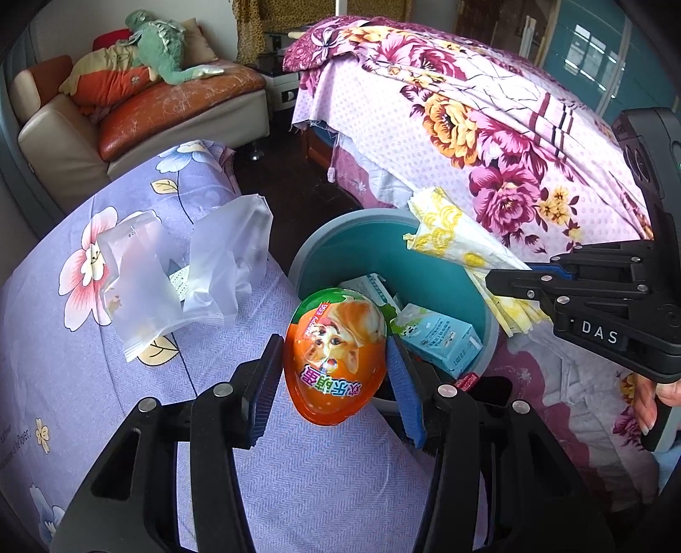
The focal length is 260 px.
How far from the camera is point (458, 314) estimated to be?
327mm

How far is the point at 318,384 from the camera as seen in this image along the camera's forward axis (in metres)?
0.102

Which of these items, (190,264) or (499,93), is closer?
(190,264)

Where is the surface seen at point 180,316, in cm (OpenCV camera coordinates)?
(-10.2, 2.7, 15.2)

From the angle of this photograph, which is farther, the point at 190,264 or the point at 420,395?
the point at 190,264

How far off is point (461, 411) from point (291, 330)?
81mm

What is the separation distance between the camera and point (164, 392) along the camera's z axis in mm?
148

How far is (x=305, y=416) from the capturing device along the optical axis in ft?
0.367

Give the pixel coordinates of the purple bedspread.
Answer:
[77,370]

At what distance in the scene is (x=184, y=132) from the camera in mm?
679

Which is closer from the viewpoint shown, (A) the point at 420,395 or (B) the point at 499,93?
(A) the point at 420,395

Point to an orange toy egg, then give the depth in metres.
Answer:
(336, 362), 0.102 metres

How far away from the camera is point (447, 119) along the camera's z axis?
1.013 ft

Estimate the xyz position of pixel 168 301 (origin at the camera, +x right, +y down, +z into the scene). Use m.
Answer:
(-0.106, 0.016, 0.144)

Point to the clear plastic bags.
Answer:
[220,266]

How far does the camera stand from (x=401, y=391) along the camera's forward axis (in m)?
0.089

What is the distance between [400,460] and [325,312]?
0.382 ft

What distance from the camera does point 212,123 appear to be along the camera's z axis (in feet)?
2.392

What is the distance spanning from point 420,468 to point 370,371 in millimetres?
103

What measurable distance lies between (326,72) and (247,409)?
22.07 inches

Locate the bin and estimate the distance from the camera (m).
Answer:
[307,251], 0.276 m
